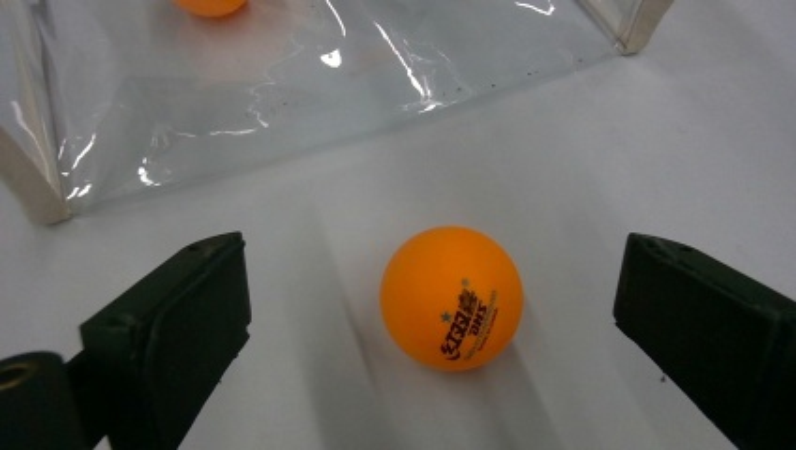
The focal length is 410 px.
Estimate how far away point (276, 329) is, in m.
0.128
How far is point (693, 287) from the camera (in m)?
0.071
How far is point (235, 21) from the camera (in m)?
0.177
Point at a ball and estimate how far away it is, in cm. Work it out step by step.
Pixel: (451, 285)
Opposite edges: (451, 227), (451, 370)
Apparent span = 370 − 227 = 143 px
Real span ≈ 3.7 cm
Distance = focal length × real span ÷ apparent span = 410 × 3.7 ÷ 143 = 10.6 cm
